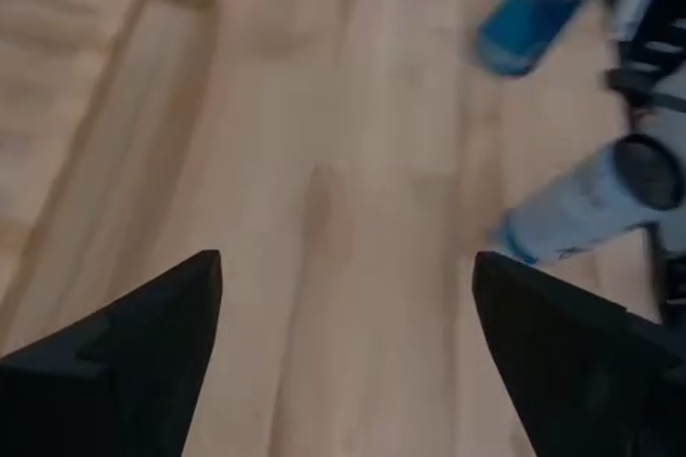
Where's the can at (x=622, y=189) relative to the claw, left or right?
right
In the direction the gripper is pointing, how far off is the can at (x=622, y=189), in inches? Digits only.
7.0
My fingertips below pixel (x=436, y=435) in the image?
no
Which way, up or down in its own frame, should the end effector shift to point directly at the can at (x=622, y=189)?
down
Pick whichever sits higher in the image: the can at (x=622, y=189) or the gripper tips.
the can at (x=622, y=189)
